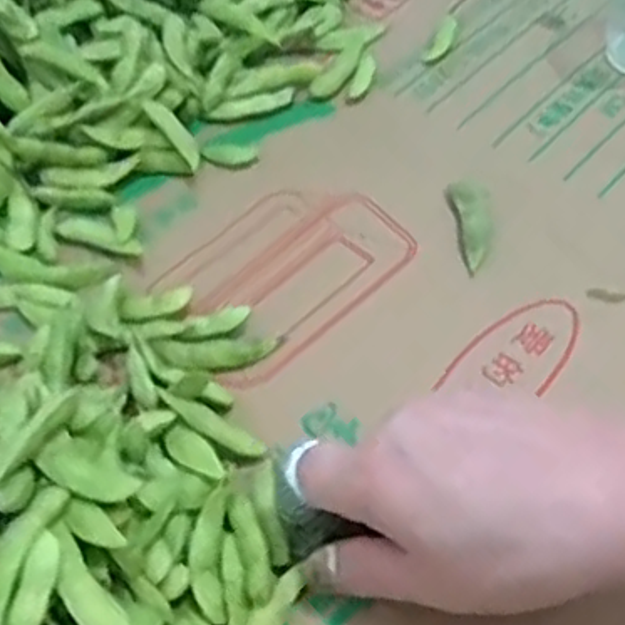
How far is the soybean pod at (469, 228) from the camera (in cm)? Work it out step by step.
Opposite edges: (451, 183), (475, 274)
Actual span ~ 4.6 cm
Apparent span = sqrt((475 - 451)**2 + (274 - 183)**2) = 94 px
Focal length ~ 940 px
Distance = focal length * actual span / apparent span = 940 * 4.6 / 94 = 46.0 cm
